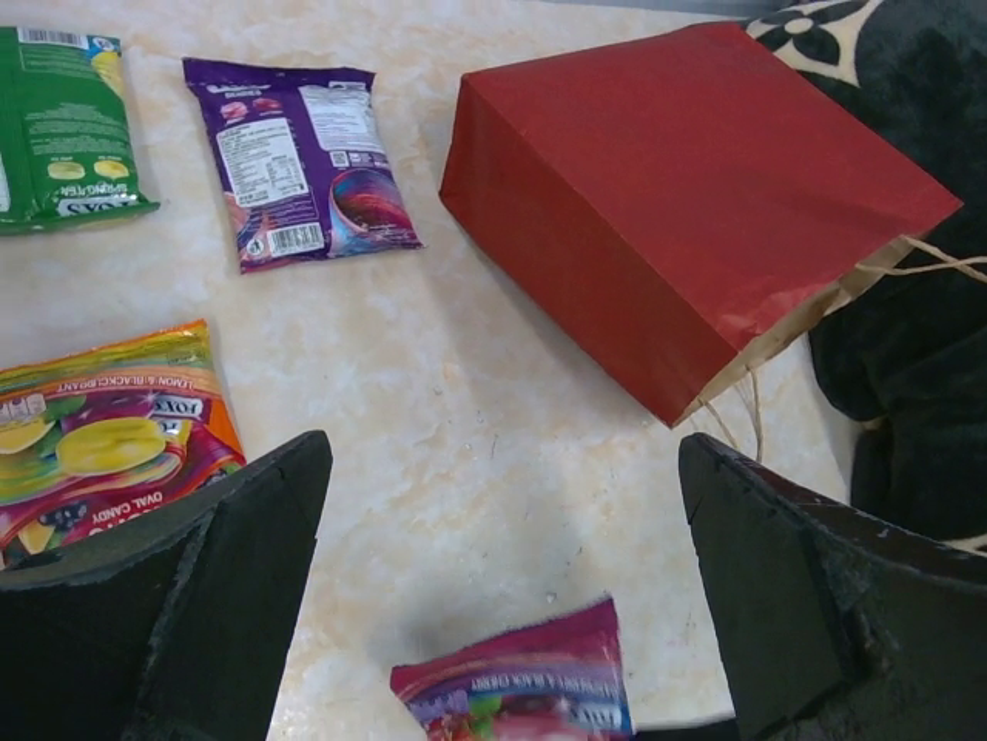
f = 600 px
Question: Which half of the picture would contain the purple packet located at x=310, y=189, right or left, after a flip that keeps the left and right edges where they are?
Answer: Left.

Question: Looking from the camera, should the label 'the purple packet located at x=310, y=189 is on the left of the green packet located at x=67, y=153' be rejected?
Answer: Yes.

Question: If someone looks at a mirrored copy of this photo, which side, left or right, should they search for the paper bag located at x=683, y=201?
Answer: Left.

